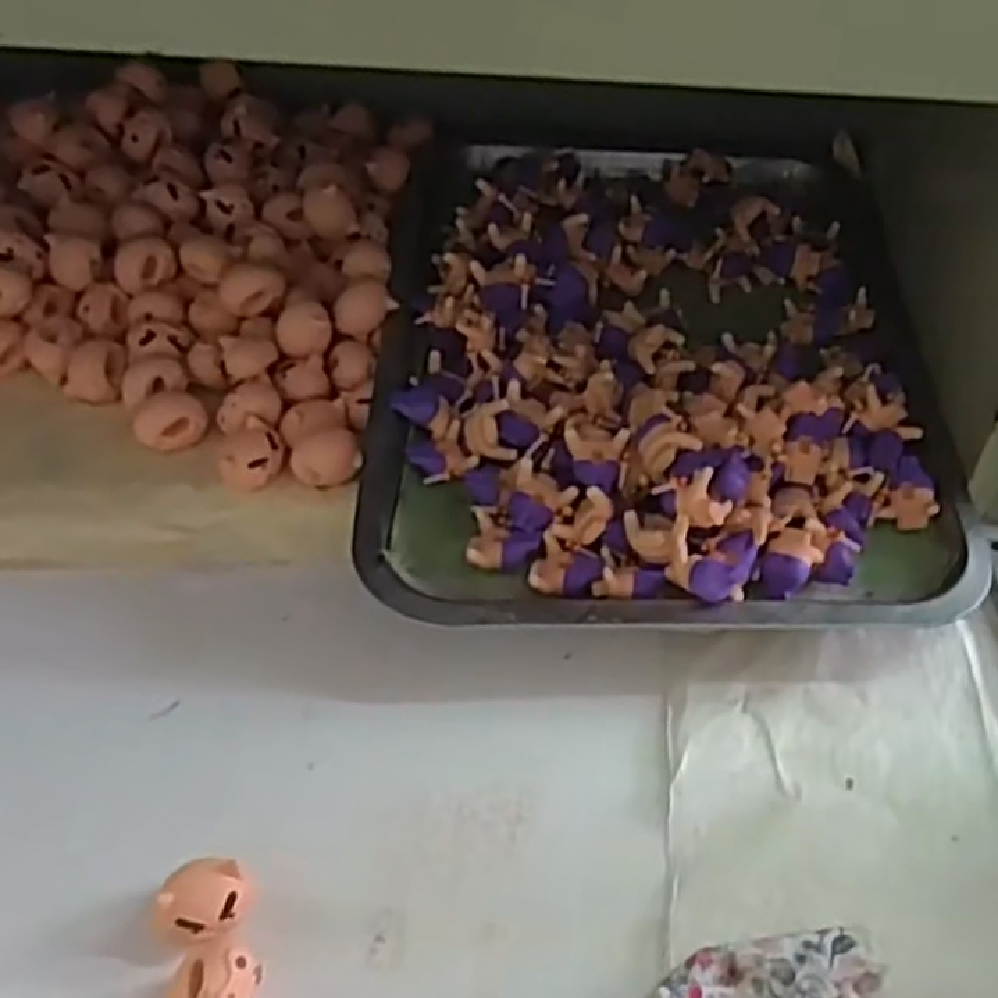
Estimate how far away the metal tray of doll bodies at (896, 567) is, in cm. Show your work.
Edge pixels: (352, 551), (991, 551)
Real size: about 31.7 cm
Size in pixels = 991 - 352 = 639 px
Focal length: about 1090 px
Depth = focal length * real size / size in pixels = 1090 * 31.7 / 639 = 54.1 cm
